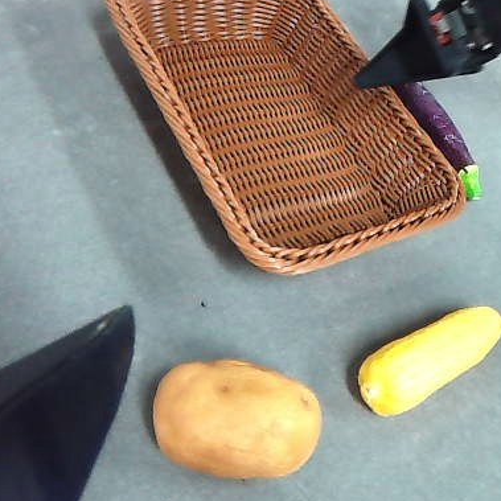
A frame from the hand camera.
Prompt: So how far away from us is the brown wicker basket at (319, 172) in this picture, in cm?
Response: 50.7 centimetres

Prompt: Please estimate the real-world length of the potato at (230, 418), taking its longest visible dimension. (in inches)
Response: 3.5 inches

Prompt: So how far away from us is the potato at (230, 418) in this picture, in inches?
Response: 12.0 inches

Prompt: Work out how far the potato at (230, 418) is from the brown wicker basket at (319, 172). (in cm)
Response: 24.7 centimetres

